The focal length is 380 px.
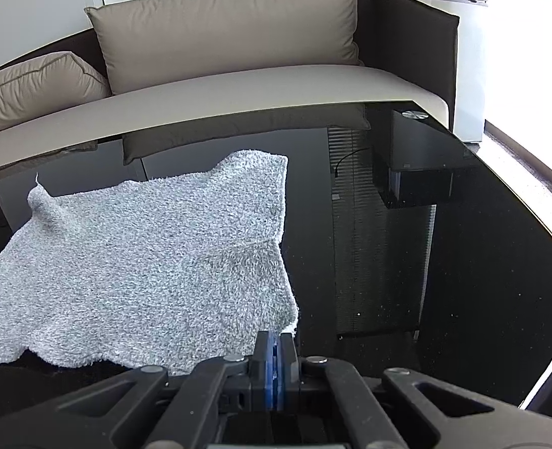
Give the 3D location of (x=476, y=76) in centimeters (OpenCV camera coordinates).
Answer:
(88.6, -67.7, 141.5)

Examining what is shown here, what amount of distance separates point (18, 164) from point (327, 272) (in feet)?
2.256

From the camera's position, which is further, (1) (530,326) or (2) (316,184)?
(2) (316,184)

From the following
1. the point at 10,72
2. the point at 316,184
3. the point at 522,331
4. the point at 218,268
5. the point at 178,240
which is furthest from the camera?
the point at 10,72

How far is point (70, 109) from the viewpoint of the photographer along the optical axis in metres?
1.177

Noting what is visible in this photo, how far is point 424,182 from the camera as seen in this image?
0.336 metres

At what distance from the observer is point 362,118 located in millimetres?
514

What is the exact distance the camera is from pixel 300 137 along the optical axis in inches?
18.46

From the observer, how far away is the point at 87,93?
125.4 centimetres

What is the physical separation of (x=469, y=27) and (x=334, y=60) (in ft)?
2.216

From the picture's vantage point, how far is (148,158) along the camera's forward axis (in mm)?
475

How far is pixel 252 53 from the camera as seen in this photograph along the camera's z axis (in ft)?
3.935

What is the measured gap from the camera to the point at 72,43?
4.204 ft

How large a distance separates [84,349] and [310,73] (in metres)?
1.014

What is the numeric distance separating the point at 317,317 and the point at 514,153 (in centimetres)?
174.9

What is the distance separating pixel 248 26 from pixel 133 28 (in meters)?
0.415

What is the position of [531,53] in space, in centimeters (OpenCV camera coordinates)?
(98.5, -68.9, 109.8)

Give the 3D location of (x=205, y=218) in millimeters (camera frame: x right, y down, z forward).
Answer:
(-59, -5, 310)

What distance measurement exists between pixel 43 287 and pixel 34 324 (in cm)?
4.3

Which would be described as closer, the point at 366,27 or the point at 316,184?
the point at 316,184

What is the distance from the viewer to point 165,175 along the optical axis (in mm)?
418

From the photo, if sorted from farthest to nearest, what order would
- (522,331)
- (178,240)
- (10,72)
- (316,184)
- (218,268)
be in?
1. (10,72)
2. (316,184)
3. (178,240)
4. (218,268)
5. (522,331)

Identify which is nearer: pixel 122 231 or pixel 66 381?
pixel 66 381
